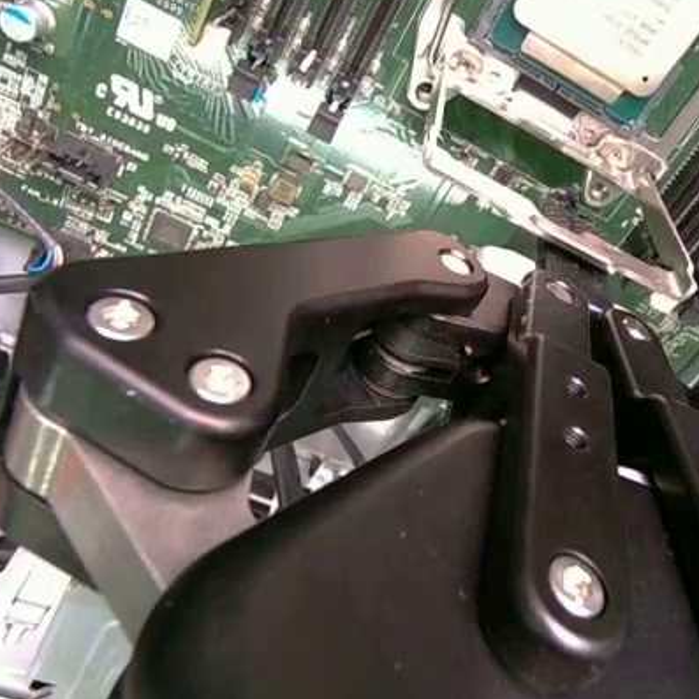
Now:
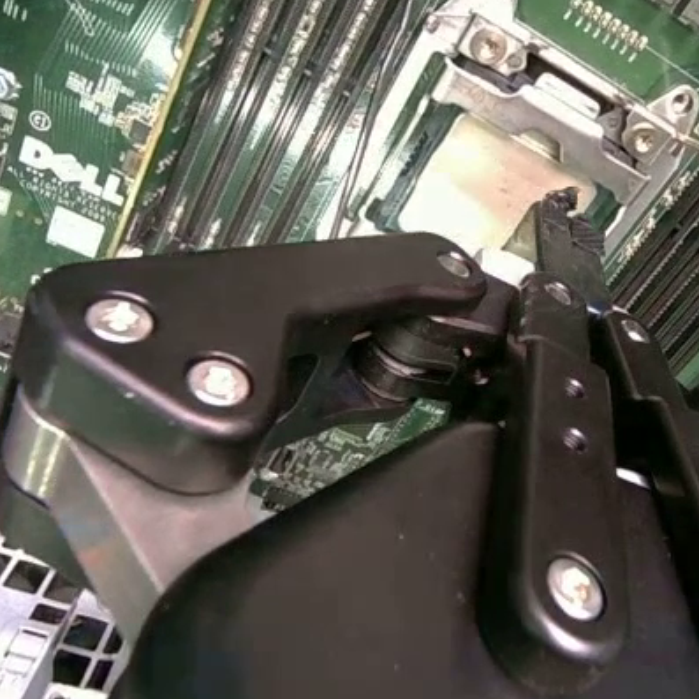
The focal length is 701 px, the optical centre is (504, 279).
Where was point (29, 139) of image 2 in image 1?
out of view
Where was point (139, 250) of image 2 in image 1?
[221, 45]
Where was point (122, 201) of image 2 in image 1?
out of view
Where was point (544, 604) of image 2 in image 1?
on the gripper
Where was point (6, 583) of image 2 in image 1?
hidden
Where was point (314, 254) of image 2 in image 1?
on the gripper
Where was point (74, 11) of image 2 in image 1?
out of view
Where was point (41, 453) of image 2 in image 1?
on the gripper
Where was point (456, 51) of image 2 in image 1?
out of view
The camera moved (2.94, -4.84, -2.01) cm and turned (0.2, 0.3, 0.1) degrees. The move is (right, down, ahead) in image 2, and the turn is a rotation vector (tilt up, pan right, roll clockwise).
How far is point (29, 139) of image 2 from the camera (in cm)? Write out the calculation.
Match in image 1: out of view, so can't triangulate
Estimated depth ≈ 17.7 cm
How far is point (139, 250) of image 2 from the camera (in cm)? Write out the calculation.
Match in image 1: (221, 45)
Lens distortion: small
Without the rotation = (221, 45) rotated by (-0.2, -0.3, -0.1) degrees = (217, 48)
Disparity in y = 48 - 250 = -202 px
Pixels from centre = 48 - 279 = -231 px
Depth = (focal length * move down - pixels from centre * move ahead) / disparity = (701 * (-4.84) - (-231) * (-2.01)) / (-202) = (-3392.84 - 464.31) / (-202) = -3857.15 / (-202) = 19.1 cm
